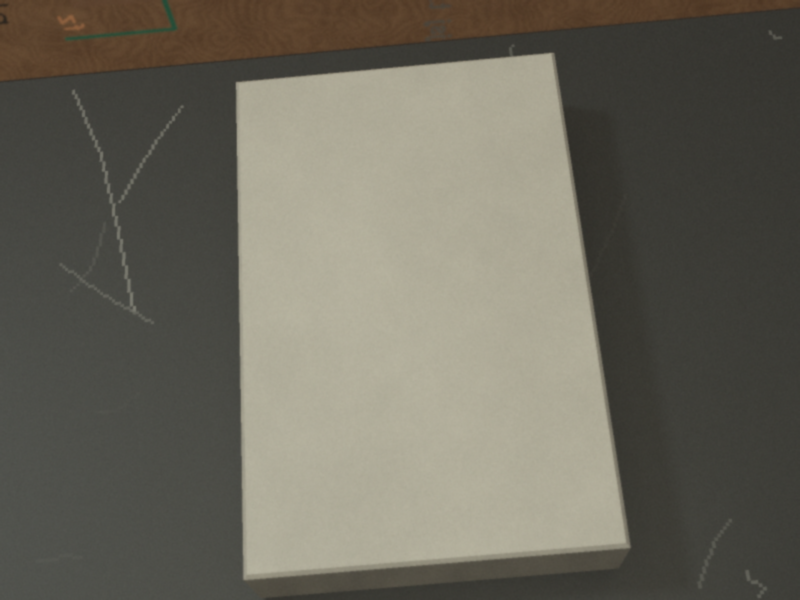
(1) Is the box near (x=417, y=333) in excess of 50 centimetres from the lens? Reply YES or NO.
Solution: NO
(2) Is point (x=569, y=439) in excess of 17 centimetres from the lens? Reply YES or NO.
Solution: YES
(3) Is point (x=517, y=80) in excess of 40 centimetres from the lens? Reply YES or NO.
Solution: NO
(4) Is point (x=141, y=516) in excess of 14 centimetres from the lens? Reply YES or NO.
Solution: YES
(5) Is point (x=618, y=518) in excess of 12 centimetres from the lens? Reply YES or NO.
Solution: YES
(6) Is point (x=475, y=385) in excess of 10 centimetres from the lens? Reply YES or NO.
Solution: YES
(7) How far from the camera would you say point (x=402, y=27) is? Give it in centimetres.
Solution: 67.6
